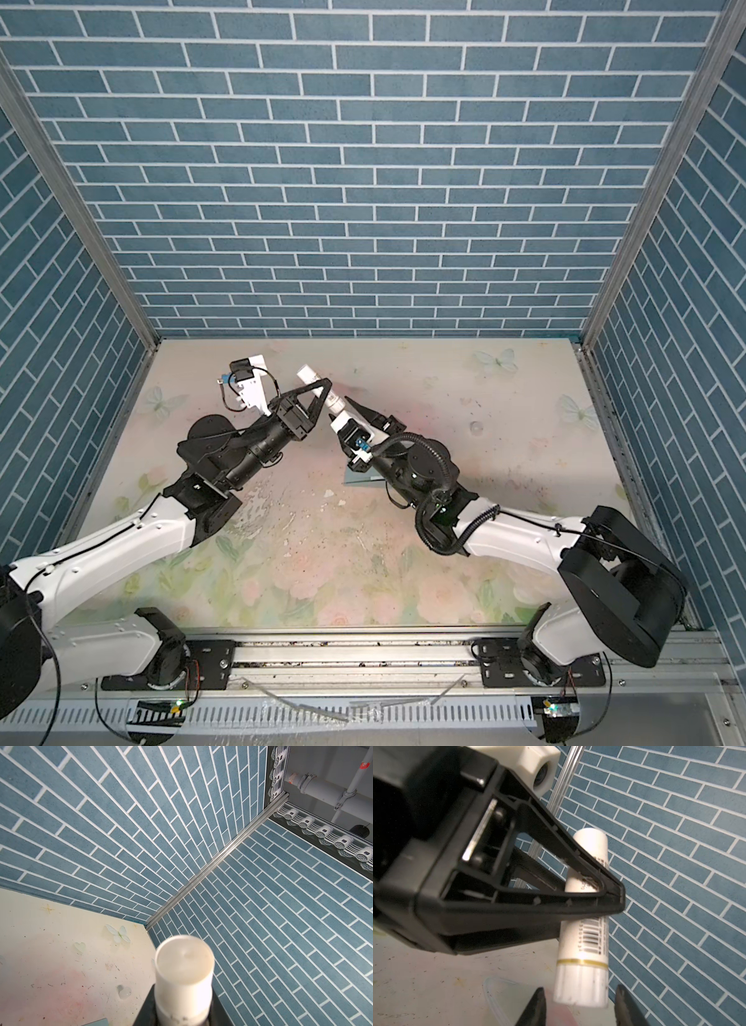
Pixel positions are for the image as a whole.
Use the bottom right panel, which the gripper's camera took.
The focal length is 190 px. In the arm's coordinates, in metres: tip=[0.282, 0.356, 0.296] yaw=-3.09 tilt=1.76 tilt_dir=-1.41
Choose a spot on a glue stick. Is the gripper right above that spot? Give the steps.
Glue stick: at (584, 943)
Going straight down, the gripper lands at: (575, 996)
Gap right in the image: about -0.009 m, after correcting for the viewing angle (in raw pixels, the point is right of the landing spot)
Gap up in the image: about -0.001 m
Image right, in the arm's axes = (cos(yaw), sin(yaw)) = (cos(-3.09), sin(-3.09)) = (-0.999, -0.052)
Image up, in the arm's axes = (-sin(yaw), cos(yaw)) = (0.052, -0.999)
Move = gap right * image right + gap up * image up = -0.009 * (-0.999, -0.052) + (-0.001) * (0.052, -0.999) = (0.009, 0.001) m
Goal = tip + move = (0.282, 0.356) + (0.009, 0.001) = (0.291, 0.357) m
Length of the move = sqrt(0.009^2 + 0.001^2) = 0.009 m
Lined up (within 0.02 m)? 0.009 < 0.02, so yes
